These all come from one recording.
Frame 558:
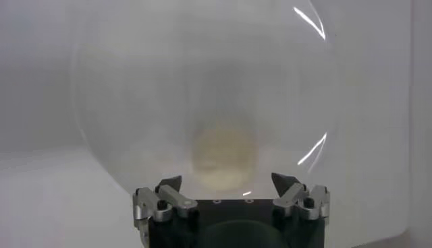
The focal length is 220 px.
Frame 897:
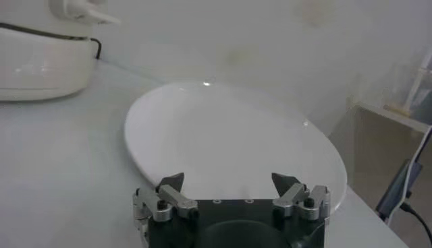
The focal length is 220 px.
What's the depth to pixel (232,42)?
About 0.598 m
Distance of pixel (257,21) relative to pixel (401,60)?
About 0.430 m
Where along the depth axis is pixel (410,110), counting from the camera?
About 0.594 m
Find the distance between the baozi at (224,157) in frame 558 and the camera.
About 0.277 m
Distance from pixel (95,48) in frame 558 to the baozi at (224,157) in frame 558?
About 0.188 m
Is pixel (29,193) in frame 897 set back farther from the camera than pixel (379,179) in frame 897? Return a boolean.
False
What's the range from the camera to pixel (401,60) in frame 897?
About 0.631 m
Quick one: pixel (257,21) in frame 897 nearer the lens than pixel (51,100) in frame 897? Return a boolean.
False
